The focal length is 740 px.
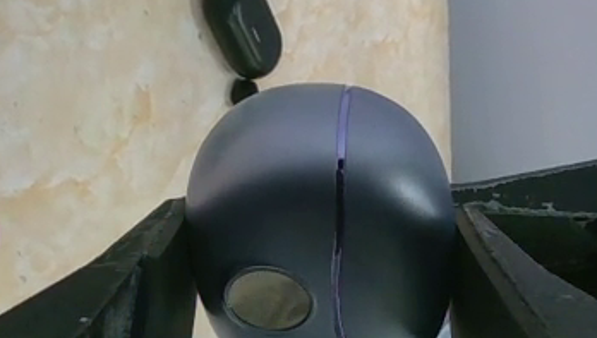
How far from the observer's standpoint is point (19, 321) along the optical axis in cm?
8.8

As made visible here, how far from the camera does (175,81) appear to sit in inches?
15.50

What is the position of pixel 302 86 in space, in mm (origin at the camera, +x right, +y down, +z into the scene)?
(1, -14, 126)

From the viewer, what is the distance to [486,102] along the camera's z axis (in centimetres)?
80.3

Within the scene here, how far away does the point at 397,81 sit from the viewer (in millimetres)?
636

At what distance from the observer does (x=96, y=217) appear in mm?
358

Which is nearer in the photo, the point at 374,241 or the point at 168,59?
the point at 374,241

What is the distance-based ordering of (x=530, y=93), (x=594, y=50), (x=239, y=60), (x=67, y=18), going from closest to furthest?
1. (x=67, y=18)
2. (x=239, y=60)
3. (x=594, y=50)
4. (x=530, y=93)

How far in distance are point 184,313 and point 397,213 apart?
0.041 m

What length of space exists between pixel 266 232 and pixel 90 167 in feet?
0.816

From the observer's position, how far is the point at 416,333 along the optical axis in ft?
0.429

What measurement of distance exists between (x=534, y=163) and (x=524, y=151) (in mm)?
17

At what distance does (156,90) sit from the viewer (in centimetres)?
38.2

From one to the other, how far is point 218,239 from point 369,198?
0.026 metres

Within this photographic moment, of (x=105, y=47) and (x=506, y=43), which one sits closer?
(x=105, y=47)

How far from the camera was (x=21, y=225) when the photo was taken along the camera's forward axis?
0.322m

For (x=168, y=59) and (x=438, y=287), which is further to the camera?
(x=168, y=59)

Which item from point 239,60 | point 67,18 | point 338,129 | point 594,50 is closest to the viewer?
point 338,129

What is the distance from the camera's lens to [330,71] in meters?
0.534

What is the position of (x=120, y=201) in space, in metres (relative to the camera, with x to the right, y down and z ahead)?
(-0.087, 0.016, 0.370)

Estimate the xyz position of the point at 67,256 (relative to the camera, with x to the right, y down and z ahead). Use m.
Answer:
(-0.106, 0.040, 0.346)

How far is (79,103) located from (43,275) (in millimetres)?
78
